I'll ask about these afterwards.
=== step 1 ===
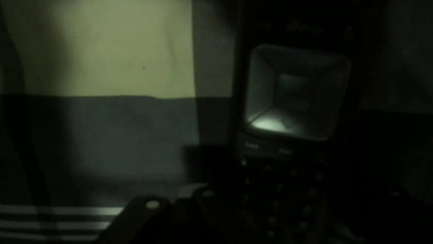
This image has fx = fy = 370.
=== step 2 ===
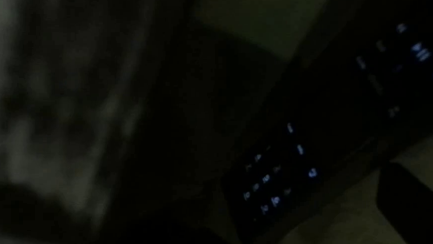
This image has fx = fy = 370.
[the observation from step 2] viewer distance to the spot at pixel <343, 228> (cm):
18.2
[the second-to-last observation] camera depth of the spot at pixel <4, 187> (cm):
18.3
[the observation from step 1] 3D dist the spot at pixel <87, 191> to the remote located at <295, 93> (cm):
11.4
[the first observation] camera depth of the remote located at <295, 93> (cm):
12.5
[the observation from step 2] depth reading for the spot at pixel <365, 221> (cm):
18.3
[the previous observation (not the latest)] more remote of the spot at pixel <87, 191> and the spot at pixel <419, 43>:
spot at pixel <87, 191>
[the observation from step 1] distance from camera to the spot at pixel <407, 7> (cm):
12.9
